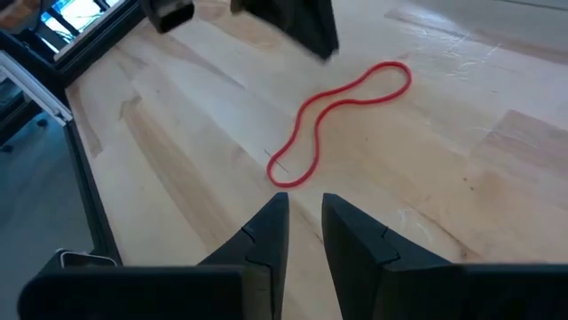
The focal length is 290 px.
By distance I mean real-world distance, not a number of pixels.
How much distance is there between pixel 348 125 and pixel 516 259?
0.417ft

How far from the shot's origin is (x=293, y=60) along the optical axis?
0.938ft

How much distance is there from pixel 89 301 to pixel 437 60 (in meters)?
0.25

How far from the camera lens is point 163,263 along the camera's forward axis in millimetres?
226

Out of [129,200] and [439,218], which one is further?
[129,200]

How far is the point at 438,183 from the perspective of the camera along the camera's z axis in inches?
6.87

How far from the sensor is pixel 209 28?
1.279 ft

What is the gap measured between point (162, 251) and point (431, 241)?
0.20 metres

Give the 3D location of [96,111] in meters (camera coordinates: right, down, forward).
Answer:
(-0.260, -0.066, 0.403)

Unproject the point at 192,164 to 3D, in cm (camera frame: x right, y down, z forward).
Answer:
(-8.4, 0.6, 26.9)

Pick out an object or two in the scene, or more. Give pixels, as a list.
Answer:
- red band (332, 107)

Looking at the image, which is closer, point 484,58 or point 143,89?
point 484,58

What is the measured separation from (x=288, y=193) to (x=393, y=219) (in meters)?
0.07

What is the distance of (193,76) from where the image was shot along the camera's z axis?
0.35 m

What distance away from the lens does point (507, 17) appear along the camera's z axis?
213 mm

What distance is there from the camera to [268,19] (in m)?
0.21

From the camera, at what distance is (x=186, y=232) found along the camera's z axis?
232 mm

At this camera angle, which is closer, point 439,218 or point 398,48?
point 439,218
